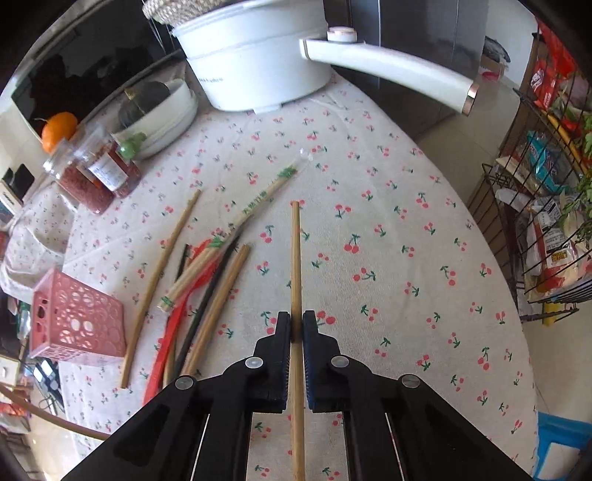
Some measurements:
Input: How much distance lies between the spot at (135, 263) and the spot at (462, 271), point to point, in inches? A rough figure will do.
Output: 13 in
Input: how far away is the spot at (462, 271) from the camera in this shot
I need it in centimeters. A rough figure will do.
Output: 16 cm
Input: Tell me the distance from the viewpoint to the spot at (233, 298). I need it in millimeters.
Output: 183 mm
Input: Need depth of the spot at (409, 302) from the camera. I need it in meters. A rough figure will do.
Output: 0.16 m
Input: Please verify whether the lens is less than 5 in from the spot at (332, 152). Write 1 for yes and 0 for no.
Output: 0
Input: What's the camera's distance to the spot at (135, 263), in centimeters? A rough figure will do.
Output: 22 cm
